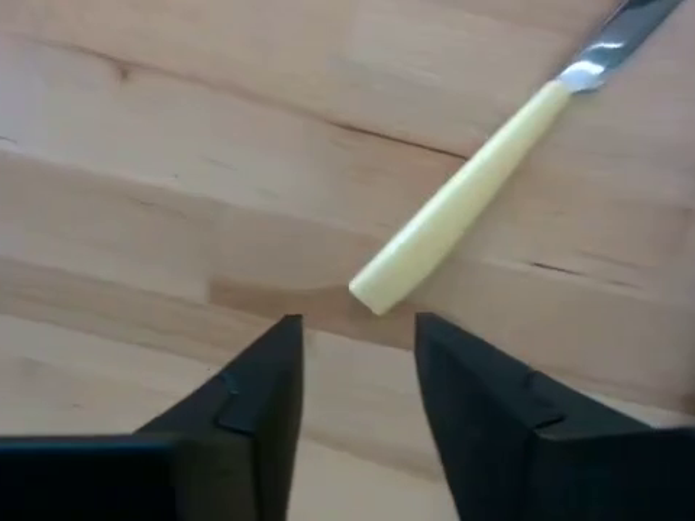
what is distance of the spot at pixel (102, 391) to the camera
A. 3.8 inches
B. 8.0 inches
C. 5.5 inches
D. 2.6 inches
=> B
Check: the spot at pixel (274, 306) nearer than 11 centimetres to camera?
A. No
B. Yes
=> A
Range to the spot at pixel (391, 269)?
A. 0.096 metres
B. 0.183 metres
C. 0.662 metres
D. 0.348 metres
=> B
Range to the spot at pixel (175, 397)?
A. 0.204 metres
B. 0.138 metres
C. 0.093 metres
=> A
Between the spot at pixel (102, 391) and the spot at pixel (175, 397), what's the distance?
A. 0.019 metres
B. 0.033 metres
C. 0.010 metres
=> B
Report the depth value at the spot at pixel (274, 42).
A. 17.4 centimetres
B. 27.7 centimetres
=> A
